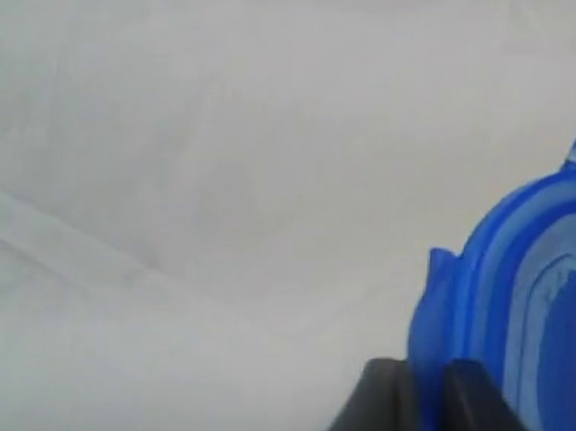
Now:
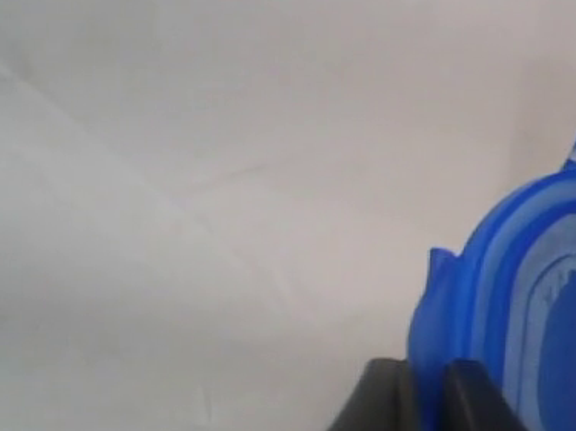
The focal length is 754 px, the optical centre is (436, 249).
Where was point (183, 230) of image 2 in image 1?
[308, 370]
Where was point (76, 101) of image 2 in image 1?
[201, 278]
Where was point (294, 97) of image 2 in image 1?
[381, 232]
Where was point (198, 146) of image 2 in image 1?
[308, 293]
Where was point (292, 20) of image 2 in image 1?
[368, 167]
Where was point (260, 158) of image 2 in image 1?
[362, 292]
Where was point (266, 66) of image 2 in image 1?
[353, 212]
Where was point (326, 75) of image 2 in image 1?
[405, 207]
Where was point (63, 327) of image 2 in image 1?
out of view
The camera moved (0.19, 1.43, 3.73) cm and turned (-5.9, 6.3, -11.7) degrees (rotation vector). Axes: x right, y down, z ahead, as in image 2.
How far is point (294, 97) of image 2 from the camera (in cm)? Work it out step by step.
In image 1: (381, 232)
Lens distortion: small
Corrected for the turn = (381, 232) rotated by (5.9, -6.3, 11.7) degrees = (309, 134)
Disparity in y = 134 - 97 = 37 px
Pixels from centre = 134 - 249 = -115 px
Depth = (focal length * move down - pixels from centre * move ahead) / disparity = (754 * 1.43 - (-115) * 3.73) / 37 = (1078.22 - (-428.95)) / 37 = 1507.17 / 37 = 40.7 cm
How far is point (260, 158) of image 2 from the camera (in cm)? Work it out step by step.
In image 1: (362, 292)
Lens distortion: small
Corrected for the turn = (362, 292) rotated by (5.9, -6.3, 11.7) degrees = (278, 190)
Disparity in y = 190 - 158 = 32 px
Pixels from centre = 190 - 249 = -59 px
Depth = (focal length * move down - pixels from centre * move ahead) / disparity = (754 * 1.43 - (-59) * 3.73) / 32 = (1078.22 - (-220.07)) / 32 = 1298.29 / 32 = 40.6 cm
